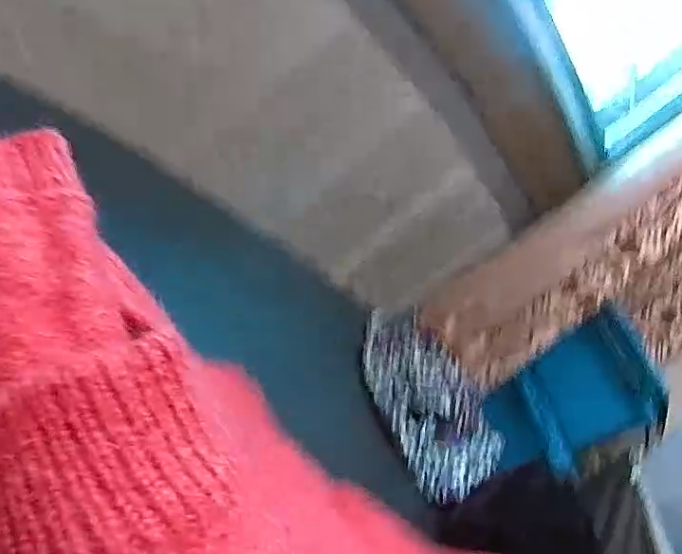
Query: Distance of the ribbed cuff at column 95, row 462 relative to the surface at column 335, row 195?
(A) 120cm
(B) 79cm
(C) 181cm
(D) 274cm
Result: B
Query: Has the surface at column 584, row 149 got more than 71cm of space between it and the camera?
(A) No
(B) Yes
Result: B
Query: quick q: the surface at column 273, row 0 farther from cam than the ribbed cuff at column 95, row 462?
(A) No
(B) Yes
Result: B
